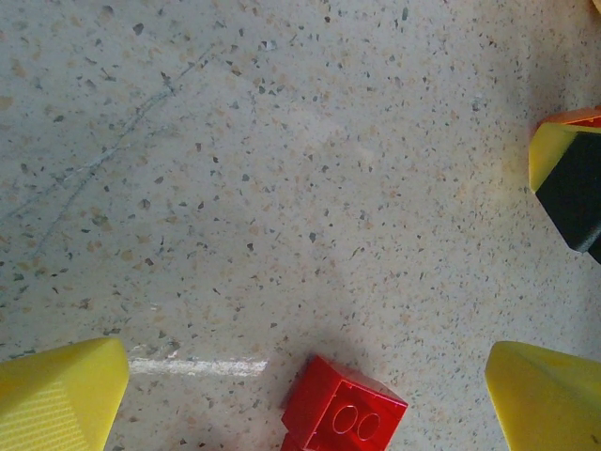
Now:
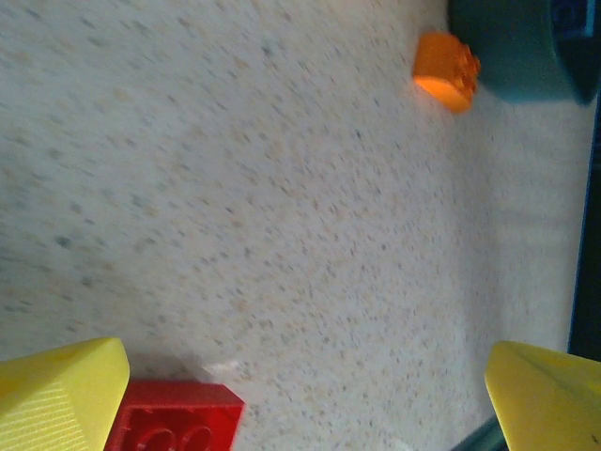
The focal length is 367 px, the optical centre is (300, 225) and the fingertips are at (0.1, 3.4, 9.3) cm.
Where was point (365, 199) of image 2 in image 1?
[517, 250]
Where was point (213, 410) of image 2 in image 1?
[383, 401]
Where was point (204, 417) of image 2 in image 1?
[375, 405]
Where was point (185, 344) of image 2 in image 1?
[362, 340]
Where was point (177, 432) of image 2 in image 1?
[359, 411]
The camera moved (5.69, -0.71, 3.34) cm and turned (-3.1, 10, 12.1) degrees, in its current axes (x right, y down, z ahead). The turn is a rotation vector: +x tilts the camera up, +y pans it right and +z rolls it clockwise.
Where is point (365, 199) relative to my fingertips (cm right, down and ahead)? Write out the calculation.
In image 1: (517, 250)
Lens distortion: small
With the camera's turn undone = (517, 250) rotated by (3.1, -10, -12.1) degrees = (437, 193)
Parallax in x = 437 - 365 = 72 px
Pixels from centre = 437 - 300 = 137 px
Depth = (focal length * move right - pixels from centre * move ahead) / parallax = (367 * 5.69 - 137 * 3.34) / 72 = (2088.23 - 457.58) / 72 = 1630.65 / 72 = 22.6 cm
Right of the camera = (x - centre x) * depth / focal length = (365 - 300) * 22.6 / 367 = 4.0 cm
Down from the camera = (y - centre y) * depth / focal length = (199 - 225) * 22.6 / 367 = -1.6 cm
Offset = (right, down, depth) - fingertips = (4.0, -1.6, 22.6) - (0.1, 3.4, 9.3) = (3.9, -5.0, 13.3) cm
Between the fingers? no
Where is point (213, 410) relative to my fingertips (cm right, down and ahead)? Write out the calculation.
In image 1: (383, 401)
Lens distortion: small
With the camera's turn undone = (383, 401) rotated by (3.1, -10, -12.1) degrees = (348, 359)
Parallax in x = 348 - 213 = 135 px
Pixels from centre = 348 - 300 = 48 px
Depth = (focal length * move right - pixels from centre * move ahead) / parallax = (367 * 5.69 - 48 * 3.34) / 135 = (2088.23 - 160.32) / 135 = 1927.91 / 135 = 14.3 cm
Right of the camera = (x - centre x) * depth / focal length = (213 - 300) * 14.3 / 367 = -3.4 cm
Down from the camera = (y - centre y) * depth / focal length = (410 - 225) * 14.3 / 367 = 7.2 cm
Offset = (right, down, depth) - fingertips = (-3.4, 7.2, 14.3) - (0.1, 3.4, 9.3) = (-3.5, 3.8, 5.0) cm
Between the fingers? no
